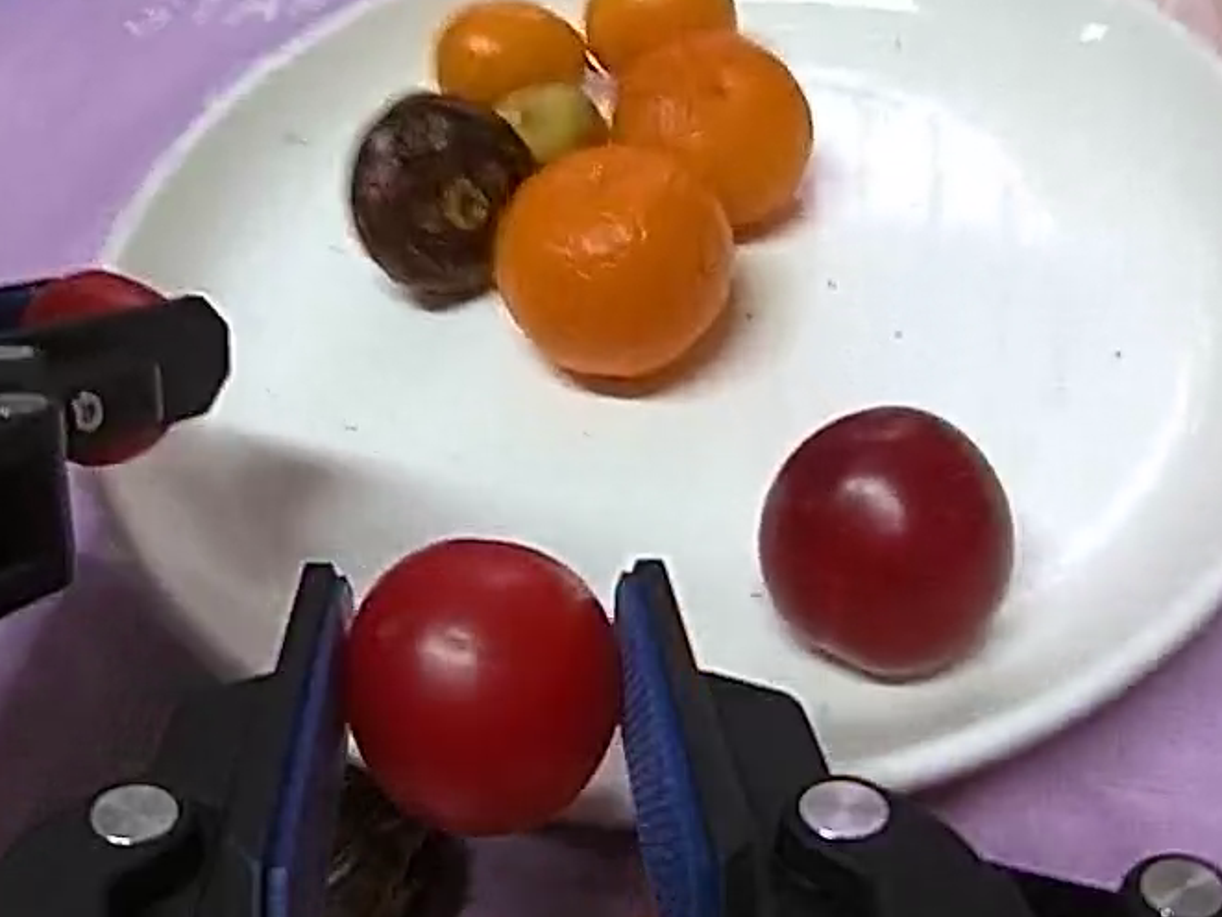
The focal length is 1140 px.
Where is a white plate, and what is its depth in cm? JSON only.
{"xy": [1056, 233], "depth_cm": 22.5}
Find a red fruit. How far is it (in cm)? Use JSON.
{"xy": [892, 542], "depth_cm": 14.9}
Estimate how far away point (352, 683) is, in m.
0.111
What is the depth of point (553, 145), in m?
0.255
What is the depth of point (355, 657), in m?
0.111
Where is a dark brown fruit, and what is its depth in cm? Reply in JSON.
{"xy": [439, 167], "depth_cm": 23.8}
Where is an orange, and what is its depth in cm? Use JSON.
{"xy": [614, 250], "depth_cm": 20.5}
